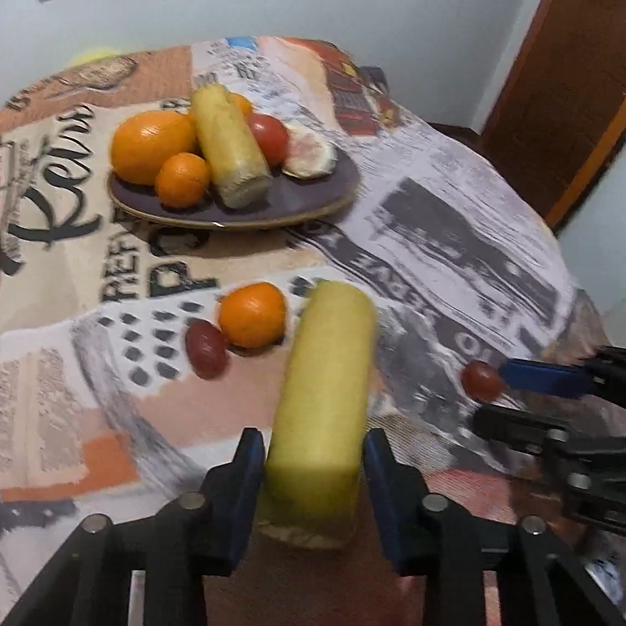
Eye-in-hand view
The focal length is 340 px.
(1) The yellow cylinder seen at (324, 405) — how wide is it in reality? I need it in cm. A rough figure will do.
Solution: 3 cm, roughly.
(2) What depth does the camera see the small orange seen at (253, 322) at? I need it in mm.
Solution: About 147 mm.
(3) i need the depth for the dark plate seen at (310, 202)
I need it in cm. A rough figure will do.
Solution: The dark plate seen at (310, 202) sits about 22 cm away.
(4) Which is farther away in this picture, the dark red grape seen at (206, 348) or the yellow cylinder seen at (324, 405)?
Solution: The dark red grape.
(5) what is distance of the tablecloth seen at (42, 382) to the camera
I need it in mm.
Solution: The depth is 132 mm.
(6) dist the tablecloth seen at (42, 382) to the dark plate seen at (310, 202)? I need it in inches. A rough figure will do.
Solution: Best guess: 8 in.
